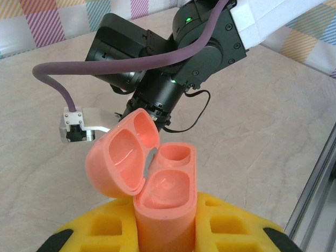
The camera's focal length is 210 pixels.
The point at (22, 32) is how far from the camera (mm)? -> 545
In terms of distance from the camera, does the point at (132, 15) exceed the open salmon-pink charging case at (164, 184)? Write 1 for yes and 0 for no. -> 1
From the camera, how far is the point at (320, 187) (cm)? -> 38.4
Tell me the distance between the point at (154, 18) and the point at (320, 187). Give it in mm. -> 741
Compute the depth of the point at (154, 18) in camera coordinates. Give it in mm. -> 797
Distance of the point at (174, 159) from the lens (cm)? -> 10.8
